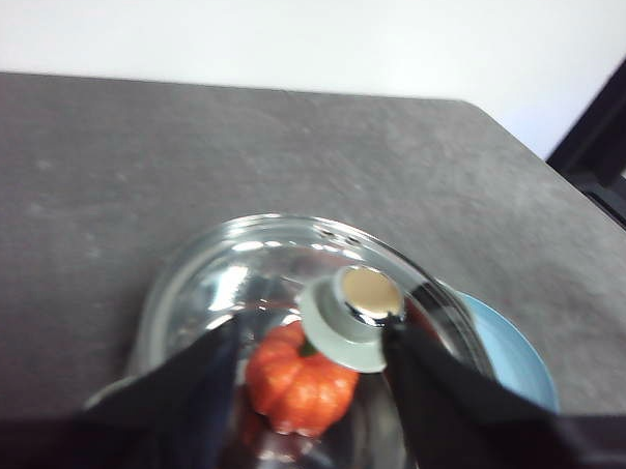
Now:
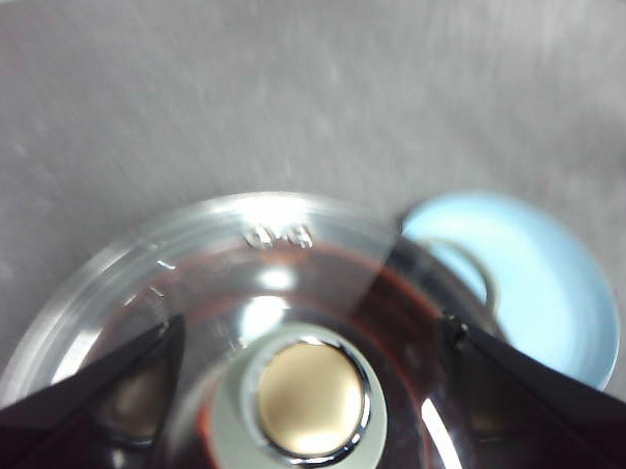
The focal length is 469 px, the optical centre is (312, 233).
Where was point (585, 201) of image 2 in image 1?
[538, 320]
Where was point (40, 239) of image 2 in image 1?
[125, 238]
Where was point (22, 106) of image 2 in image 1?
[128, 148]
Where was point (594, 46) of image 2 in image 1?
[551, 219]
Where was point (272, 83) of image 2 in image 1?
[312, 181]
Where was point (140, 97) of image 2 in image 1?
[215, 166]
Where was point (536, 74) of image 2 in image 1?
[507, 226]
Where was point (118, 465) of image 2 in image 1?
on the gripper
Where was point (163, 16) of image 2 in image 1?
[240, 120]
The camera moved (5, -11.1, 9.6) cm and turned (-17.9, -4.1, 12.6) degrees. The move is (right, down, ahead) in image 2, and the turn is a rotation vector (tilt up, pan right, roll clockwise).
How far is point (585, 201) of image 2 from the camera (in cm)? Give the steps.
In image 1: (538, 320)
Lens distortion: small
With the camera's turn undone = (538, 320) rotated by (17.9, 4.1, -12.6) degrees = (581, 116)
Parallax in y = 116 - 201 = -85 px
Pixels from centre = 116 - 233 = -117 px
Depth = (focal length * move down - pixels from centre * move ahead) / parallax = (469 * (-11.1) - (-117) * 9.6) / (-85) = (-5205.9 - (-1123.2)) / (-85) = -4082.7 / (-85) = 48.0 cm
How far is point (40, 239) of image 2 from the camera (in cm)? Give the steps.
In image 1: (125, 238)
Lens distortion: small
With the camera's turn undone = (125, 238) rotated by (17.9, 4.1, -12.6) degrees = (147, 129)
Parallax in y = 129 - 239 = -110 px
Pixels from centre = 129 - 233 = -104 px
Depth = (focal length * move down - pixels from centre * move ahead) / parallax = (469 * (-11.1) - (-104) * 9.6) / (-110) = (-5205.9 - (-998.4)) / (-110) = -4207.5 / (-110) = 38.2 cm
